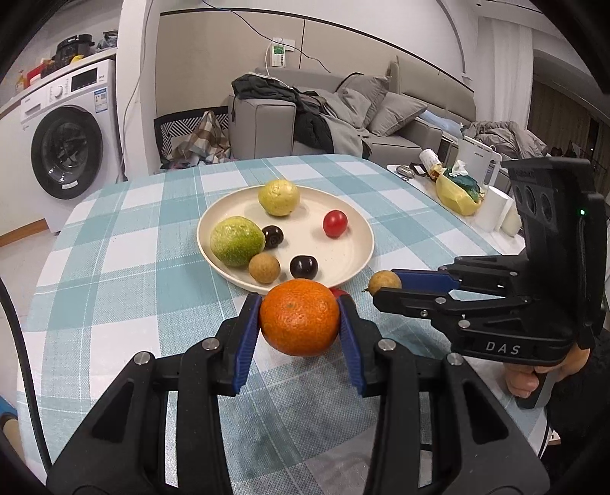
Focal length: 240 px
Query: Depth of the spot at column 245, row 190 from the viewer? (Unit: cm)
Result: 31.3 cm
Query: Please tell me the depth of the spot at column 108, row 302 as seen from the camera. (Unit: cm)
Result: 17.2 cm
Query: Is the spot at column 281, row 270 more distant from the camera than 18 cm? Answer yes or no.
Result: yes
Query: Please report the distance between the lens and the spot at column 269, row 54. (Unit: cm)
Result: 125.0 cm
